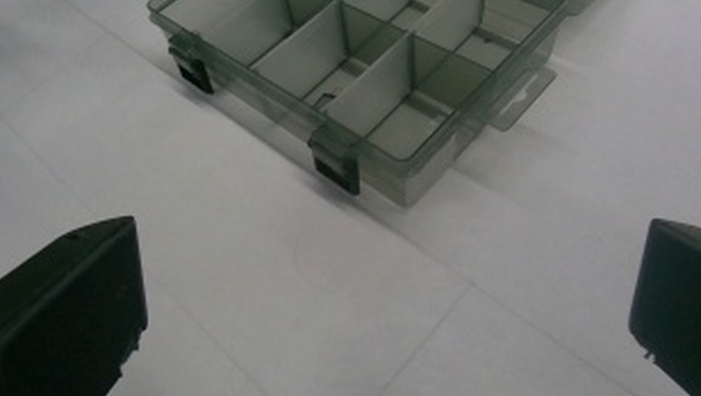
Judge whether point column 649, row 30 lies more than 0.12 m away from the camera.
yes

Judge whether point column 586, row 83 lies more than 0.54 m away from the camera.
no

Judge whether point column 303, row 253 lies more than 0.35 m away from the camera.
no

Judge whether point column 417, row 76 lies more than 0.6 m away from the camera.
no

